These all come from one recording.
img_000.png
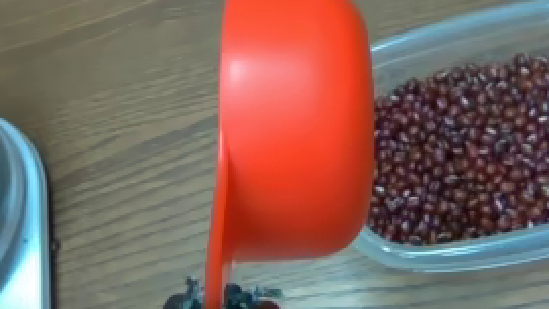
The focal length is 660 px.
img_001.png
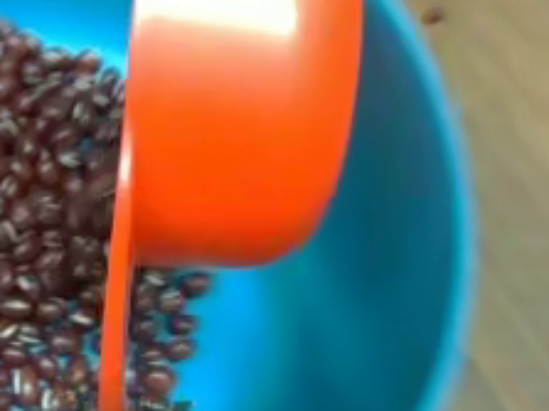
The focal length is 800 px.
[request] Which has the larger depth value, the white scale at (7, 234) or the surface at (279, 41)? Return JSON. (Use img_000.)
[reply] {"estimate": "white scale at (7, 234)"}
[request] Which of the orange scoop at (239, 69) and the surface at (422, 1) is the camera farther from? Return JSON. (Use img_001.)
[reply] {"estimate": "surface at (422, 1)"}
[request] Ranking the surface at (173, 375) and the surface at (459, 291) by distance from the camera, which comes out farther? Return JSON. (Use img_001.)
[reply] {"estimate": "surface at (173, 375)"}
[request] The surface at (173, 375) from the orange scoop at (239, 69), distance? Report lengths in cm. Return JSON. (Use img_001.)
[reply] {"estimate_cm": 10.2}
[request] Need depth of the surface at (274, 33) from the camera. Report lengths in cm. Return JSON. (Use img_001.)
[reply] {"estimate_cm": 9.4}
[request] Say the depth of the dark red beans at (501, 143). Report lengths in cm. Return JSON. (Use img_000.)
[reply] {"estimate_cm": 33.2}
